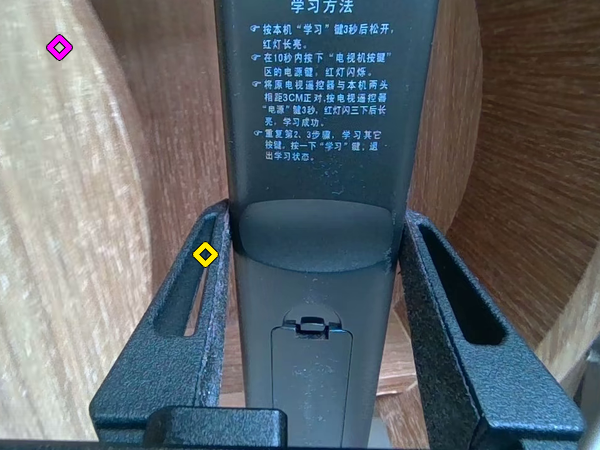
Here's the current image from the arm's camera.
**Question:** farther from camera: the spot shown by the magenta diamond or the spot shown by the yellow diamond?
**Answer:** The spot shown by the magenta diamond

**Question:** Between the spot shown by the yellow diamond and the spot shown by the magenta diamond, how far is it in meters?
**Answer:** 0.100 m

